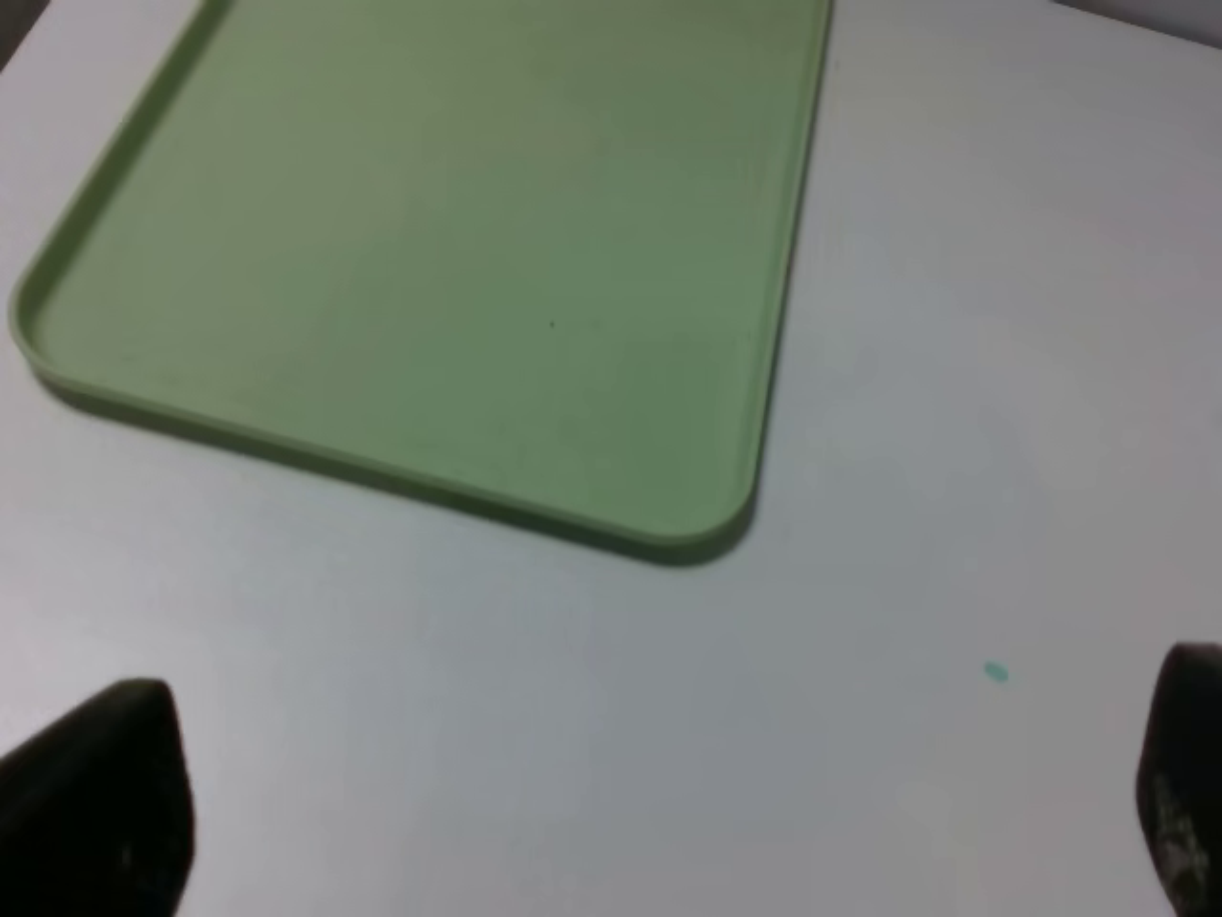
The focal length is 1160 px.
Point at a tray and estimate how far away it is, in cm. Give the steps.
Pixel: (440, 249)
Endpoints: (91, 173), (784, 286)
Span in pixels = √((784 - 91)² + (286 - 173)²) = 702 px
Physical span ≈ 26.1 cm
Distance from the camera = focal length · physical span / span in pixels = 1160 · 26.1 / 702 = 43.1 cm
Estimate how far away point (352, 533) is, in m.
0.37
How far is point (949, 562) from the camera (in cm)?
39.9
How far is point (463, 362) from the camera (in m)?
0.41
